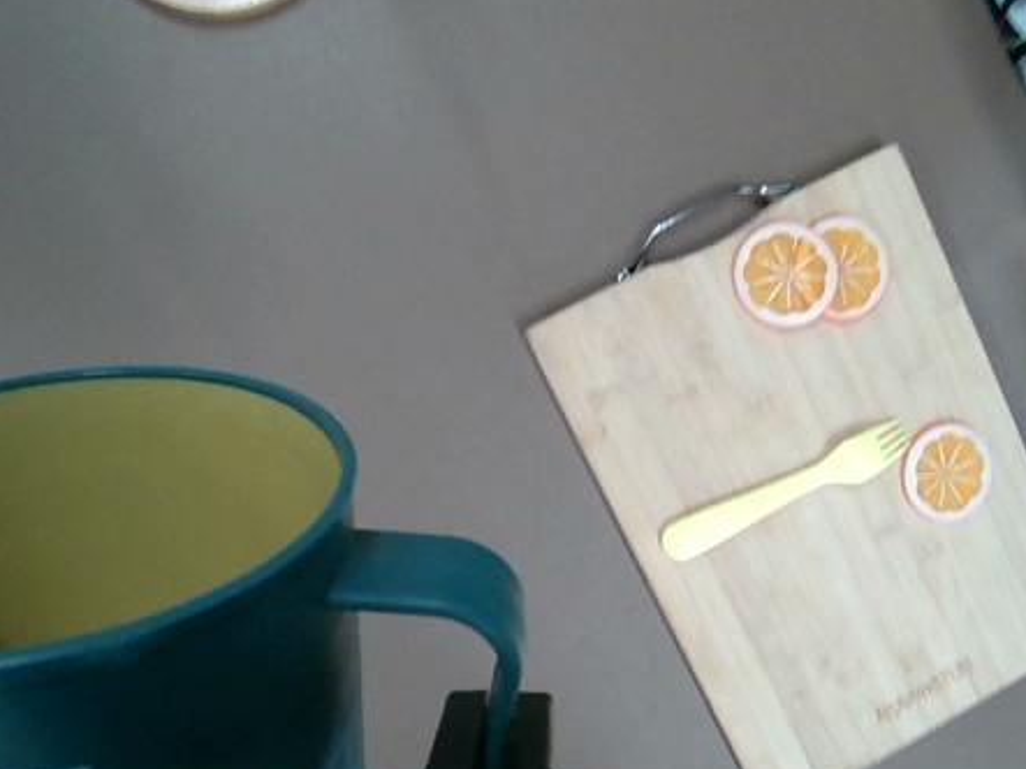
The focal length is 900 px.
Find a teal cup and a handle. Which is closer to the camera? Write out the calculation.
Teal cup: pixel (91, 582), depth ~ 16.0 cm
Handle: pixel (702, 529), depth ~ 50.6 cm
Comparison: 16.0 < 50.6
Answer: teal cup
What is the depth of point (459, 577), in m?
0.129
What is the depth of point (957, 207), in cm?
52.9
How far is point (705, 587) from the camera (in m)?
0.517
